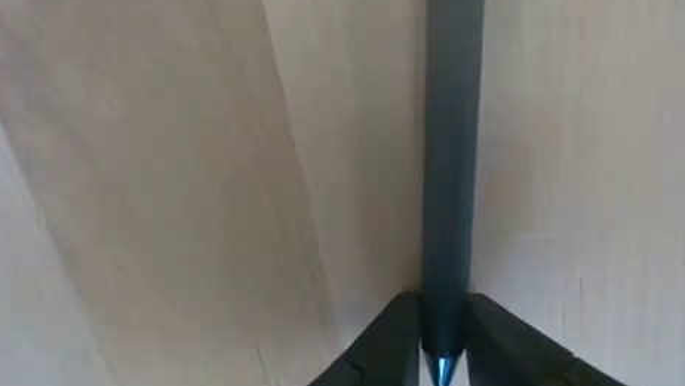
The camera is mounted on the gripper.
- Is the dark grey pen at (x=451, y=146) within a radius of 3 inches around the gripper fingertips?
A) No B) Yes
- B
